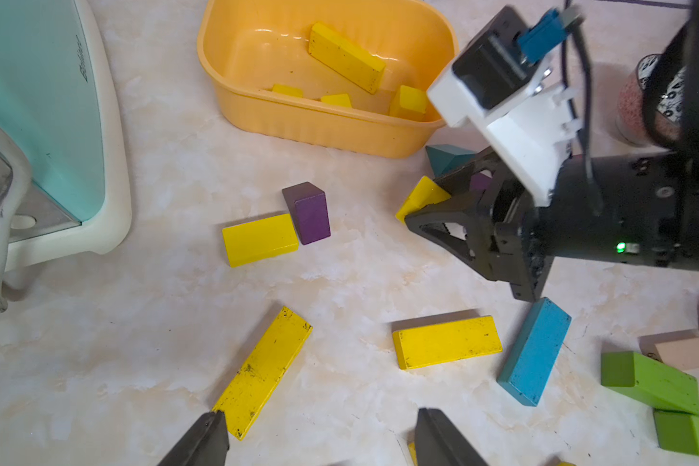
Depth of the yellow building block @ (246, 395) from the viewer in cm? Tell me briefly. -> About 23.2 centimetres.
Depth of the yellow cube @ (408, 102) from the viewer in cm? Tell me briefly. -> About 33.2 centimetres.
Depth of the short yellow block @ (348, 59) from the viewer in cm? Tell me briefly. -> About 34.9 centimetres.
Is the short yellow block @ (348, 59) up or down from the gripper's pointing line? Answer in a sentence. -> It's up in the gripper's frame.
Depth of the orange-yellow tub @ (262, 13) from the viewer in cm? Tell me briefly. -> About 35.5 centimetres.
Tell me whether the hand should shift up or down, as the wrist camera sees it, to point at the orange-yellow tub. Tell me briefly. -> In the picture, up.
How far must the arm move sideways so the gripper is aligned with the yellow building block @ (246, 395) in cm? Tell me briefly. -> About 5.2 centimetres to the left, I think.
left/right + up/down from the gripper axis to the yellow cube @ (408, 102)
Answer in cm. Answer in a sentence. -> The gripper should go 9.3 centimetres to the right and 6.5 centimetres up.
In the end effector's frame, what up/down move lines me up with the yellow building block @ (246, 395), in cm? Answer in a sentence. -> Shift 10.6 centimetres down.
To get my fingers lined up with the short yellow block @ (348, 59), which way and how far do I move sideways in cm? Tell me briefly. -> Around 3.3 centimetres to the right.
